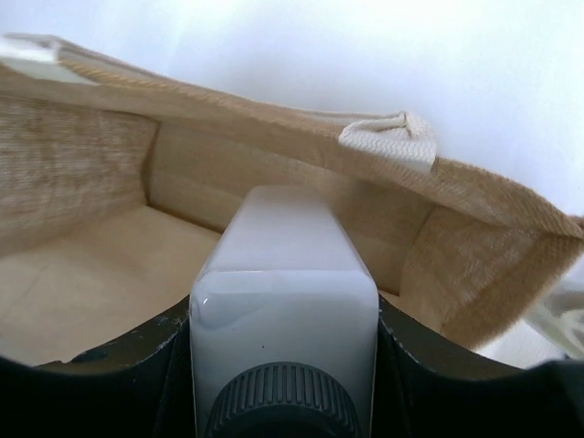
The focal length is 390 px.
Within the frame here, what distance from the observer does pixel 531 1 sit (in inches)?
14.61

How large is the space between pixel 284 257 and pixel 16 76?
0.20 metres

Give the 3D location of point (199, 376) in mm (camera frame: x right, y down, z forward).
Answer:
(-22, 38, 93)

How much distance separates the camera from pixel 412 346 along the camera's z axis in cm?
8.1

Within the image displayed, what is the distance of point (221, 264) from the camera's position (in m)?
0.10

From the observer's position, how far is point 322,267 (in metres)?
0.10

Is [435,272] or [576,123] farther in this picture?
[576,123]

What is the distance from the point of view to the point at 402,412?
0.08 m

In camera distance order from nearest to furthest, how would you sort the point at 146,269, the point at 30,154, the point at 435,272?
the point at 435,272 < the point at 30,154 < the point at 146,269

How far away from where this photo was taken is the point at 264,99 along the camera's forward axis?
1.370 ft

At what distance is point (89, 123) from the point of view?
12.81 inches

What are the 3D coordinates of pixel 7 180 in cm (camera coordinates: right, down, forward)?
(-18.9, -2.6, 25.8)

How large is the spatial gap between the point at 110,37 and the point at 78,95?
24.1 centimetres

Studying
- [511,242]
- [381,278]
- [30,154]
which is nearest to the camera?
[511,242]

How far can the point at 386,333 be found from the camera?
0.09 metres

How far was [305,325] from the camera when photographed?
0.294 ft

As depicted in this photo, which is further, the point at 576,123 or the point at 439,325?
the point at 576,123

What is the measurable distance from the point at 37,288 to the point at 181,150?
20.8 centimetres

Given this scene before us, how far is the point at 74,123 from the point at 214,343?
0.945ft

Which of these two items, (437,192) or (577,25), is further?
(577,25)

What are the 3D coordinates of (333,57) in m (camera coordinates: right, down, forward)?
(0.043, -0.168, 0.404)

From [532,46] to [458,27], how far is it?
73 mm

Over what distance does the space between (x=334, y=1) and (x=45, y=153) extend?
1.013 ft
